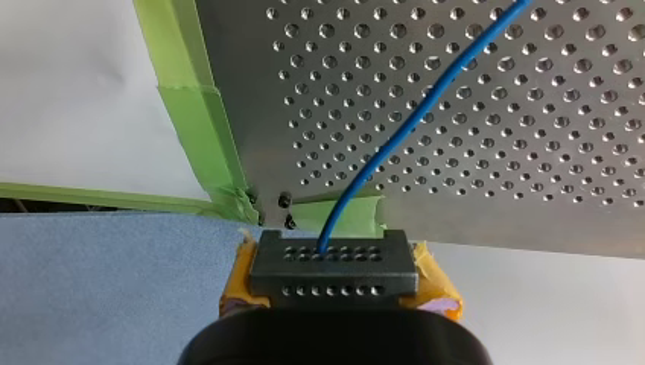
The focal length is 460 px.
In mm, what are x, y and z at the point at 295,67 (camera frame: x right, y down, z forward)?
(-18, -82, 293)

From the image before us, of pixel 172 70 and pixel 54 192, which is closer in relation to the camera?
pixel 172 70

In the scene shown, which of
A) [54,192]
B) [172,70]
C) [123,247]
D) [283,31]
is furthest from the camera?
[123,247]

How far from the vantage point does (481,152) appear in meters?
0.323

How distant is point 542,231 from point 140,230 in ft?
1.261

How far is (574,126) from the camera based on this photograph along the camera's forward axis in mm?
292

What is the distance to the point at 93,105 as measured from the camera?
35.2cm

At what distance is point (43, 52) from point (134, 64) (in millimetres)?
68

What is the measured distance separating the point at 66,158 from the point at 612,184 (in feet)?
1.452

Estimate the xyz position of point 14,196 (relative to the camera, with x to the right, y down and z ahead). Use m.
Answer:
(-0.322, 0.002, 0.477)

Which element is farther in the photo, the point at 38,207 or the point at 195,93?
the point at 38,207

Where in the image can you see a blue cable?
[411,120]

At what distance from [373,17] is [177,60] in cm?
13.4

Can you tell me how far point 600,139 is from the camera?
295 millimetres

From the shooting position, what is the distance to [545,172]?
0.326m

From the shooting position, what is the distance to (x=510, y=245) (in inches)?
15.67

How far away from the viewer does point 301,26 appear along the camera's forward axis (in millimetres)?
270

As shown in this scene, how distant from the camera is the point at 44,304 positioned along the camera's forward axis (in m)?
0.538
